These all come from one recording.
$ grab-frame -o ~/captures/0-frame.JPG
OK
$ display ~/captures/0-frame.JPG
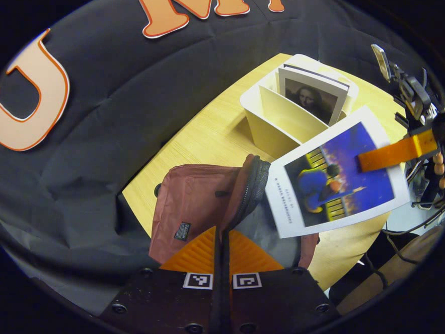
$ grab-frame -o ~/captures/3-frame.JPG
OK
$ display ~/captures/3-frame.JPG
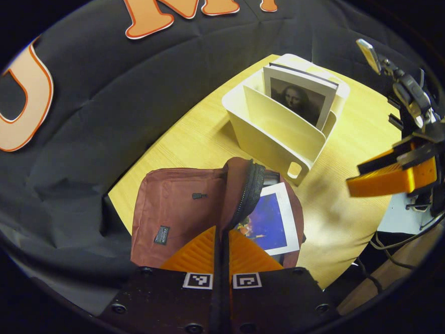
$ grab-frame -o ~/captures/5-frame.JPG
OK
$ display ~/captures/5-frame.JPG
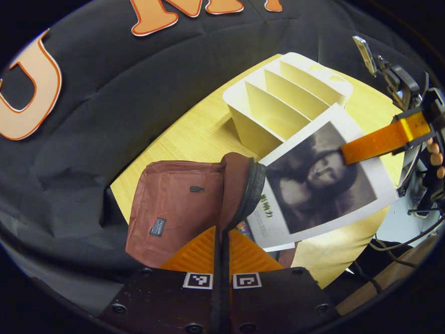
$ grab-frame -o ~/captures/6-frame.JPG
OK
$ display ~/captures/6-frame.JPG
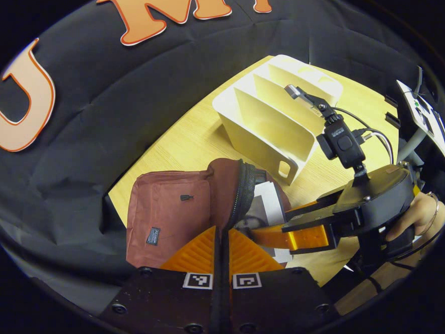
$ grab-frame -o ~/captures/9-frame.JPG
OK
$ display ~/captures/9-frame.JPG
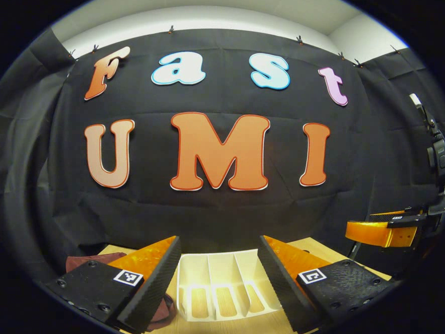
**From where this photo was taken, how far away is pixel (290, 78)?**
41.5 cm.

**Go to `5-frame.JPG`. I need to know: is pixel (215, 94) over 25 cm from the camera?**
Yes.

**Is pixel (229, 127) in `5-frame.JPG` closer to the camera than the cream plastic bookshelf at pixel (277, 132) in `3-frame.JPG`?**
No.

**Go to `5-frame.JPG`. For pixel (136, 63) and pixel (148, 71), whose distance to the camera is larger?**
Pixel (148, 71).

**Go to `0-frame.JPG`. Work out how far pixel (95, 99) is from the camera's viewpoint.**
23.4 cm.

